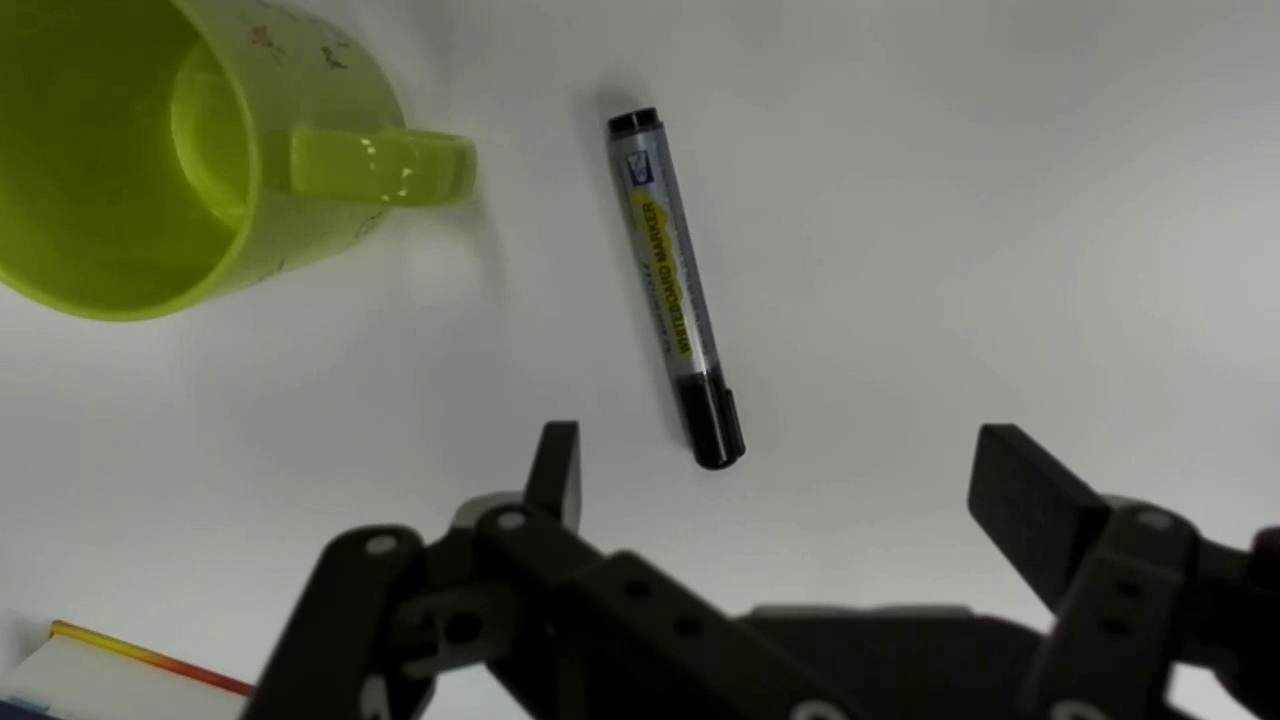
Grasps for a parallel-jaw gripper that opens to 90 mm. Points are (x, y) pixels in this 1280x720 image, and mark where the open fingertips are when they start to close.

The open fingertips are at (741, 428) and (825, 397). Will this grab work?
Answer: No

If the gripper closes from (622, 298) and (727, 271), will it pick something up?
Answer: Yes

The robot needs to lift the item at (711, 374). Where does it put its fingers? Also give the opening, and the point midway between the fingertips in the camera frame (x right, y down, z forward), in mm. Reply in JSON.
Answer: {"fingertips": [[622, 310], [734, 282]], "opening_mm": 41, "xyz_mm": [12, -24, 261]}

